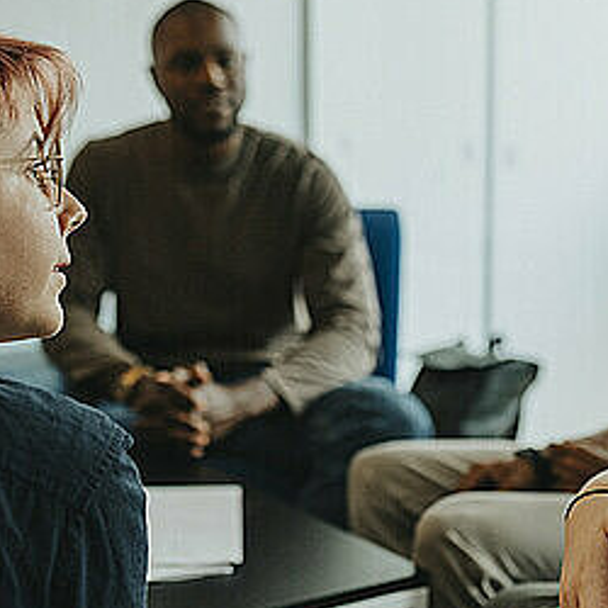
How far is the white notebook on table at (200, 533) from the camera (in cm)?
216.5
